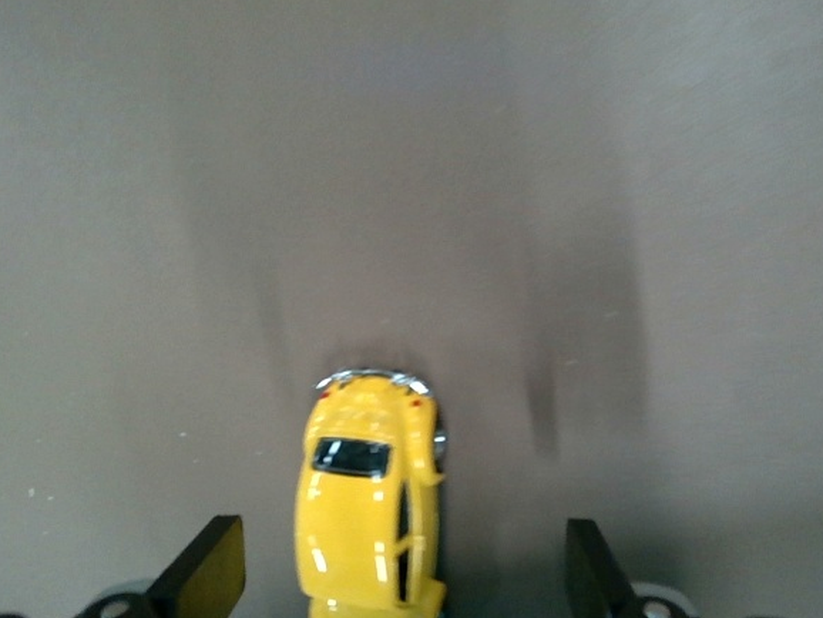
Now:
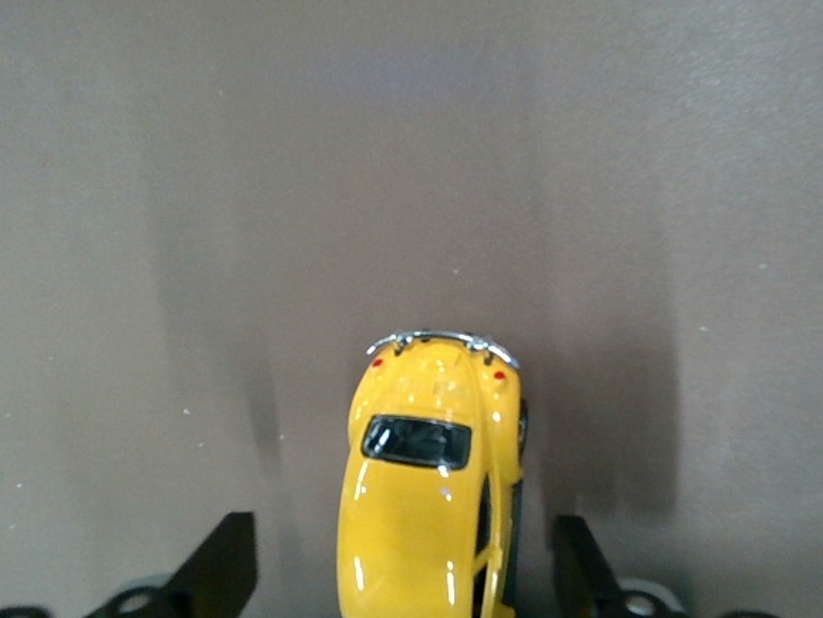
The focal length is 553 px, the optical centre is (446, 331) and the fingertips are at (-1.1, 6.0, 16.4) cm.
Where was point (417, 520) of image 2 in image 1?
[354, 517]
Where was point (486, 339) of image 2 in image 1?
[408, 375]
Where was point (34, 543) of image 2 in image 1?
[65, 545]
